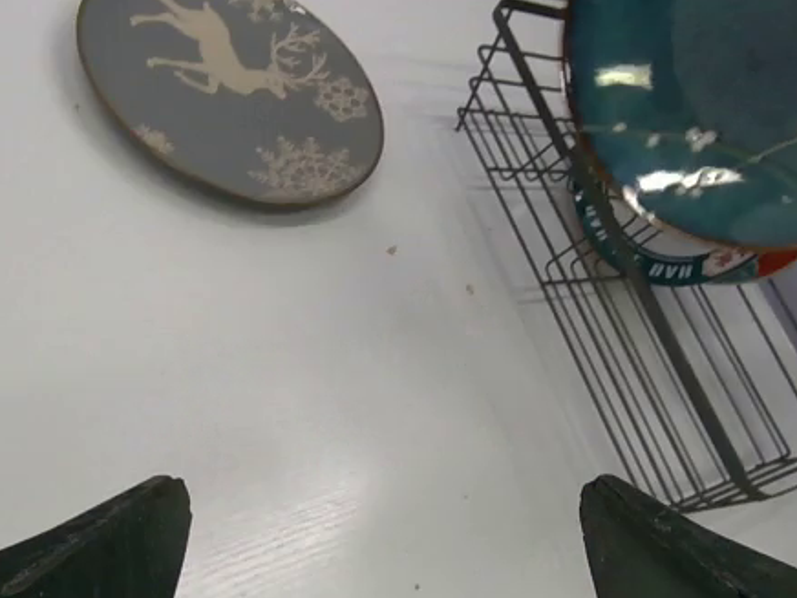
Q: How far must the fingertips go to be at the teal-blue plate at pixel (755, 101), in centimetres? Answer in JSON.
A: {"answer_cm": 33.0}
